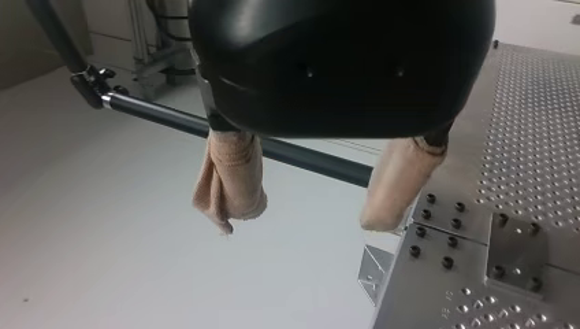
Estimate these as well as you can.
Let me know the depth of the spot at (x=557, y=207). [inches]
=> The distance from the camera to the spot at (x=557, y=207) is 18.1in.
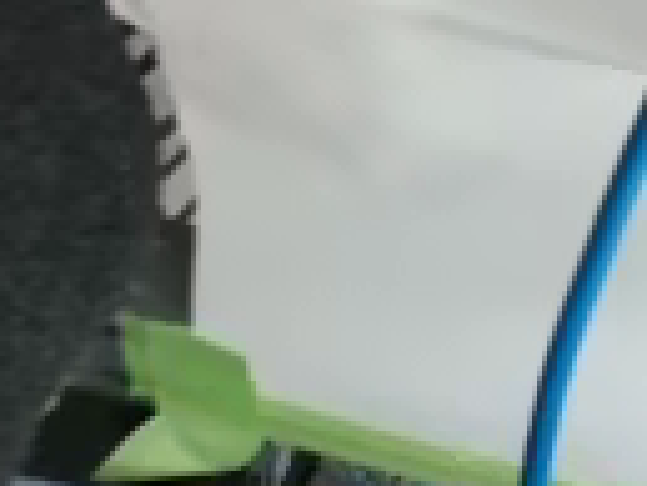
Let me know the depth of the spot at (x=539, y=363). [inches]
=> The distance from the camera to the spot at (x=539, y=363) is 20.6in.
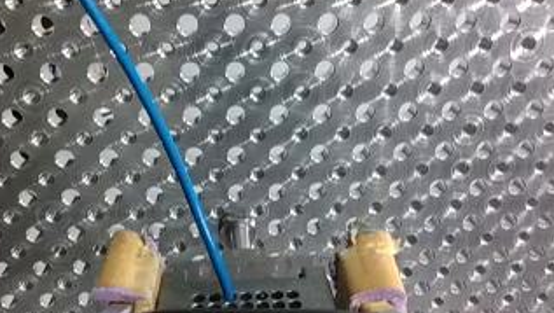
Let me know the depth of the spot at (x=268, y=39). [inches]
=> The distance from the camera to the spot at (x=268, y=39) is 9.0in.
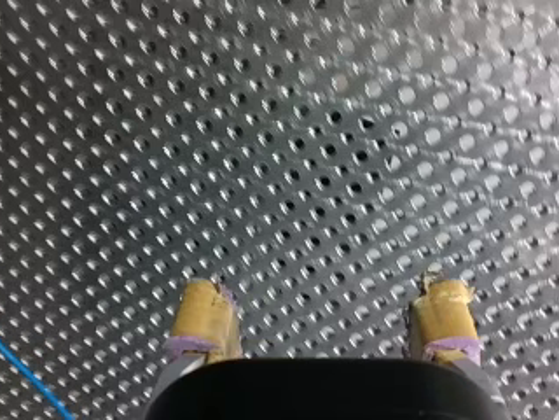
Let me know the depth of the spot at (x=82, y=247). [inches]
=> The distance from the camera to the spot at (x=82, y=247) is 15.0in.
